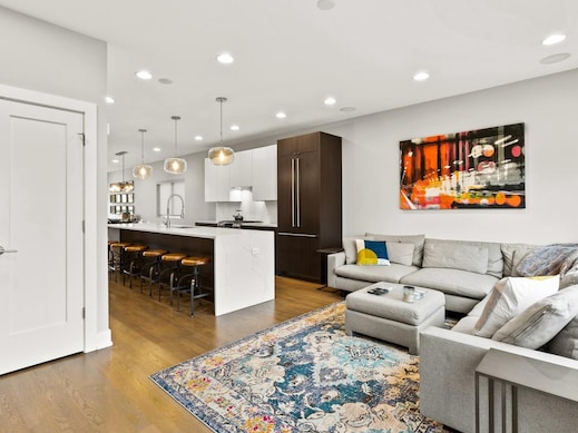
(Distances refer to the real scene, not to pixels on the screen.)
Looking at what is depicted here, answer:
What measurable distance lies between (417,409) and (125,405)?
1.85 m

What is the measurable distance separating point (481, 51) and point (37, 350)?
4.84 m

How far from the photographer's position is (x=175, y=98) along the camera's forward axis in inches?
184

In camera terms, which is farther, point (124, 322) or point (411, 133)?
point (411, 133)

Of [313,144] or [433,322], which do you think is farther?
[313,144]

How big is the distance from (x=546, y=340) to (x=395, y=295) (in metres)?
1.65

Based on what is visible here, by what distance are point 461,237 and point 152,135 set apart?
6196 millimetres

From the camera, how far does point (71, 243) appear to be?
2.83 meters

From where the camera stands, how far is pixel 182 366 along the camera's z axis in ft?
8.69

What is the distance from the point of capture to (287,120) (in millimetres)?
5934

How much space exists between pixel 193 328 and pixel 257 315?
0.78 m

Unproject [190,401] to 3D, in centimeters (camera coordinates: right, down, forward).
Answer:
(-64, 120, 218)

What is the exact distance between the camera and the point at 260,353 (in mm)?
2880

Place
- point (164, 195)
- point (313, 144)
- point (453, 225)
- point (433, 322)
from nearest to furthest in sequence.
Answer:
point (433, 322) → point (453, 225) → point (313, 144) → point (164, 195)

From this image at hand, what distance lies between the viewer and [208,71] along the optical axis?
3.77m

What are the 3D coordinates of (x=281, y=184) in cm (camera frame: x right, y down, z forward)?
(-15, -61, 618)

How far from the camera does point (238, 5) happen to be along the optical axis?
2.51 metres

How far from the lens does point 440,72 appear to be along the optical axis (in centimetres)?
382

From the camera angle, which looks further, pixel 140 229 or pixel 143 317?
pixel 140 229

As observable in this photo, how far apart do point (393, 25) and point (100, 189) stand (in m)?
2.96

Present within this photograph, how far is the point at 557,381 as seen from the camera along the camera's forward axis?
1316 mm

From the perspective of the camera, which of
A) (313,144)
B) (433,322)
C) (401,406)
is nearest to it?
(401,406)

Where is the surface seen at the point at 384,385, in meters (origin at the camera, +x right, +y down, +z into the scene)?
(0.67, 1.19, 2.37)
